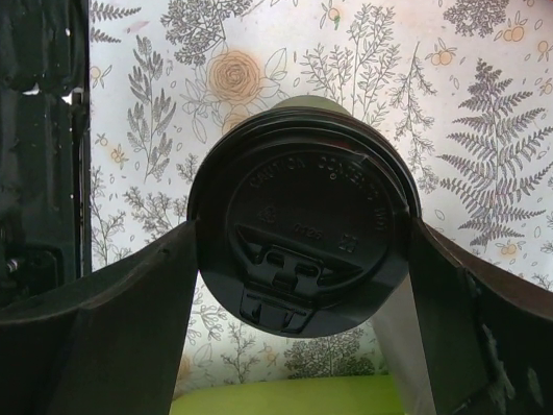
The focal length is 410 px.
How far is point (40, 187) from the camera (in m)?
0.323
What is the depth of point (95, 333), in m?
0.073
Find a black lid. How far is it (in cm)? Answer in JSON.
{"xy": [303, 199], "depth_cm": 14.3}
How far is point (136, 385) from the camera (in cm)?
9.1
